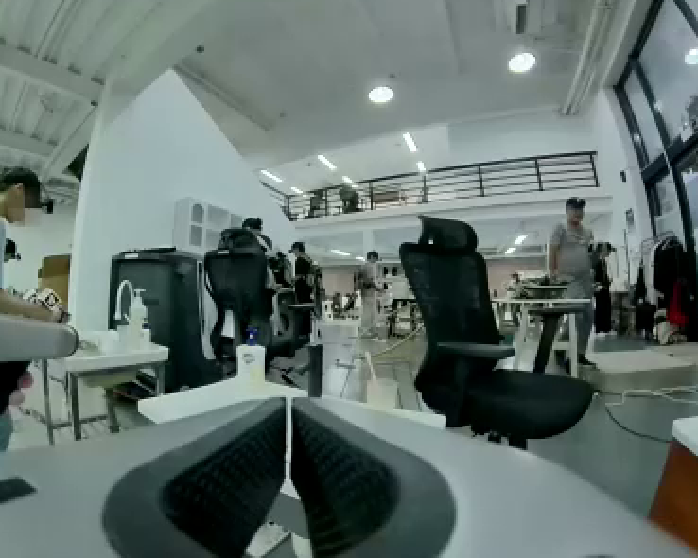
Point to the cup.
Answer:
(381, 383)

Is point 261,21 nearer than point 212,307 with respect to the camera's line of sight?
No

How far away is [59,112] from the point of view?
166.0 centimetres

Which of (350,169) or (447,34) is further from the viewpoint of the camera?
(350,169)

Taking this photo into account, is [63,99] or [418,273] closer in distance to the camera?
[418,273]

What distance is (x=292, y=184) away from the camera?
8.04 metres

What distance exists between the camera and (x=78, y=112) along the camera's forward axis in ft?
5.44

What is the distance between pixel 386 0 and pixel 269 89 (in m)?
3.09

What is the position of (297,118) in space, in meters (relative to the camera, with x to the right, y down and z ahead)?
(-1.186, -4.052, 6.431)

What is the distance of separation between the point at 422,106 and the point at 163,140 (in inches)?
223.35

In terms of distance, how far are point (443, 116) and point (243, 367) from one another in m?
6.84

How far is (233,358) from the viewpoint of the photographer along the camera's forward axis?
5.004 ft

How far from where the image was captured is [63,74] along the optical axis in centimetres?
122.2

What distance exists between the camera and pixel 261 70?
4.77 m

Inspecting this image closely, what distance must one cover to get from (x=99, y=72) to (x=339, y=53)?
4.60 metres

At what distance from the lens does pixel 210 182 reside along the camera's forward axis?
3.16 metres

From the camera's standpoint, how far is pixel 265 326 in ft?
5.10

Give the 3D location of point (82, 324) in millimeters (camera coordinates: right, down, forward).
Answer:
(-1700, 343, 1365)
